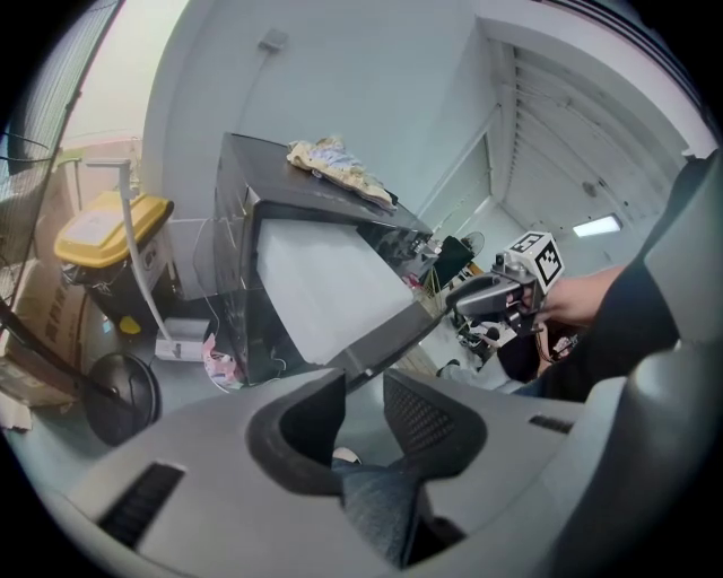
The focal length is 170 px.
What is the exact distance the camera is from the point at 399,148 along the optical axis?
3.339ft

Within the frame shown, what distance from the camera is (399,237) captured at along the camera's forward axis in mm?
395

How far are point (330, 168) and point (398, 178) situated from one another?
1.241 meters

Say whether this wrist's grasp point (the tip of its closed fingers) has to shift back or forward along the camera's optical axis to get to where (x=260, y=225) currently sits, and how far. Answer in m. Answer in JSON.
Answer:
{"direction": "forward", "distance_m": 0.065}

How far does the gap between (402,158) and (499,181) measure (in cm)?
381.5

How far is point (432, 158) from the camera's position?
51.46 inches

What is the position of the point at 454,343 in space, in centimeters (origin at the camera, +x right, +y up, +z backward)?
(141.4, -86.4, -234.6)

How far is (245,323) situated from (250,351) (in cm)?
13.2

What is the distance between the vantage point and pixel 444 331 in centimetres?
240.8

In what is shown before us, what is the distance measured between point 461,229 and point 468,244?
170.6 centimetres

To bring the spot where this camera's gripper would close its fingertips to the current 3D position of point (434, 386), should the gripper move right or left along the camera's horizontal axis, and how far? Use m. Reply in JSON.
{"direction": "right", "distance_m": 0.025}

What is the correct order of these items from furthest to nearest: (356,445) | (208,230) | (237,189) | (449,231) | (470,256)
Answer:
(449,231) > (470,256) > (356,445) > (208,230) > (237,189)

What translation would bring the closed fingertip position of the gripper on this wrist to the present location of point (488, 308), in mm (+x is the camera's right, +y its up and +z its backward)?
(173, 23, -101)

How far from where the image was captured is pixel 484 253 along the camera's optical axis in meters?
4.325

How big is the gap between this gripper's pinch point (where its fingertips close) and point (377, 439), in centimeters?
117.3

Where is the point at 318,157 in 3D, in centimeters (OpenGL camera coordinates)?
(-10.7, 31.3, -34.1)

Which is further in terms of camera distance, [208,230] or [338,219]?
[208,230]

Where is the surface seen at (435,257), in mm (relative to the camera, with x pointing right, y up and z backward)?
(837, 342, -1840)

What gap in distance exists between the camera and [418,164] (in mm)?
1269

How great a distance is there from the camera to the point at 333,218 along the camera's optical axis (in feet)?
0.762

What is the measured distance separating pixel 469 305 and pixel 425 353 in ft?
6.157

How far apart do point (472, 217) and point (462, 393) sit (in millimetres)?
5941

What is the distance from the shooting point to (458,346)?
7.751ft

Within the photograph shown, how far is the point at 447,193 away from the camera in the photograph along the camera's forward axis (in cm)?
238.1

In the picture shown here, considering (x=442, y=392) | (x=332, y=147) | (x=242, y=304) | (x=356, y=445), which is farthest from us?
(x=356, y=445)

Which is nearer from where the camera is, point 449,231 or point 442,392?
point 442,392

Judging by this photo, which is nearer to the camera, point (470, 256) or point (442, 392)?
point (442, 392)
